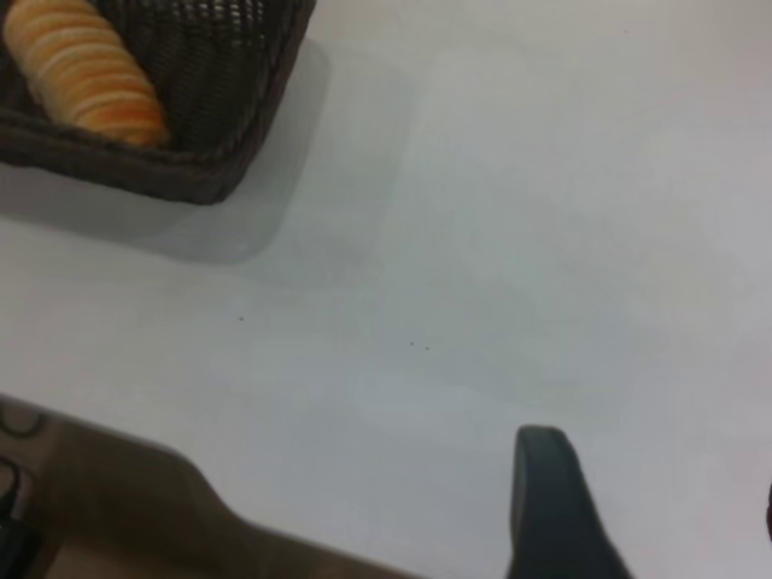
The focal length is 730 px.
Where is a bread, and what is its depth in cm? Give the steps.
Location: (87, 81)
Opposite edges: (41, 104), (124, 47)
Size in the image = √((124 − 41)² + (104 − 47)²) = 101 px
Real size ≈ 6.3 cm
Distance = focal length × real size ÷ size in the image = 730 × 6.3 ÷ 101 = 45.5 cm
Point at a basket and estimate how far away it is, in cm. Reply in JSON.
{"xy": [215, 57], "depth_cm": 51.5}
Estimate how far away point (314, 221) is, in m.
0.478
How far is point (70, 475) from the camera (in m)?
1.196
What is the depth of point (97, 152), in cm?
37.6
